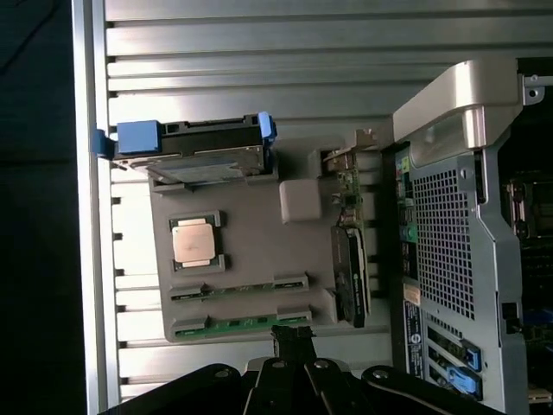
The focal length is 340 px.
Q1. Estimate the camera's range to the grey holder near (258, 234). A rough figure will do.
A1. Somewhere near 0.37 m.

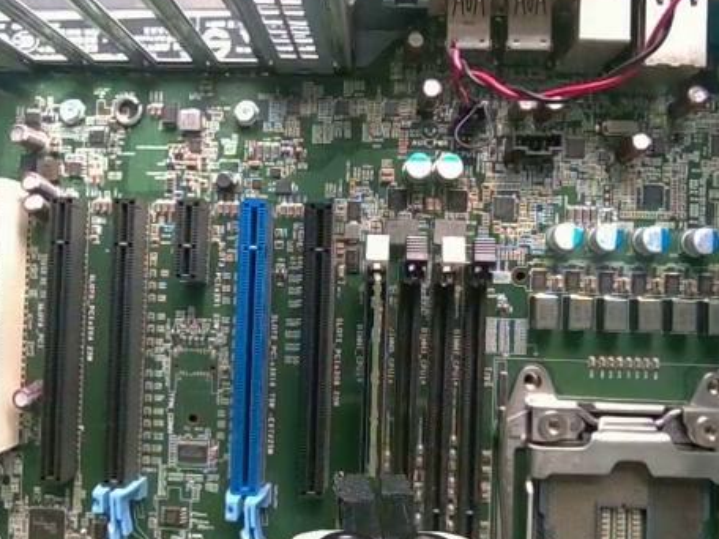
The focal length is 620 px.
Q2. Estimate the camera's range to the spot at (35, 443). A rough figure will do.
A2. Somewhere near 0.20 m.

